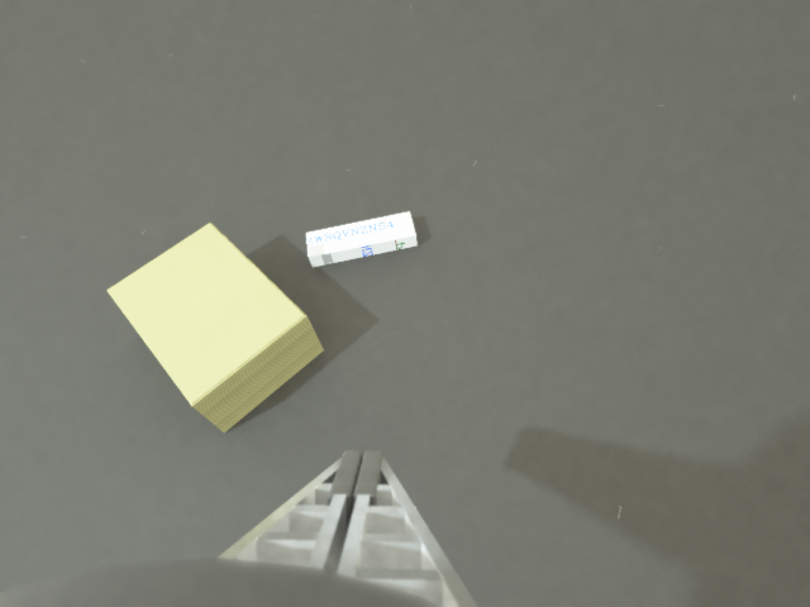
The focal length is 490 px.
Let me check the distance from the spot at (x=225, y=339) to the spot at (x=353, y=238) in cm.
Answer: approximately 9.3 centimeters
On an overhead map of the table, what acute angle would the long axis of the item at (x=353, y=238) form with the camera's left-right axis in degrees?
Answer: approximately 11°
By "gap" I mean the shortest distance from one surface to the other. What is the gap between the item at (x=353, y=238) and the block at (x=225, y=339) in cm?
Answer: approximately 2.9 centimeters
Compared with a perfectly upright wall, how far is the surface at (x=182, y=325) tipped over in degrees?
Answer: approximately 90°
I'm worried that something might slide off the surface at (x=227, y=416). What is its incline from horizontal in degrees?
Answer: approximately 90°
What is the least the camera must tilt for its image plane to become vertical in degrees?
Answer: approximately 56°
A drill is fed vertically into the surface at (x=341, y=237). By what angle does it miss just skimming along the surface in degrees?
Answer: approximately 90°
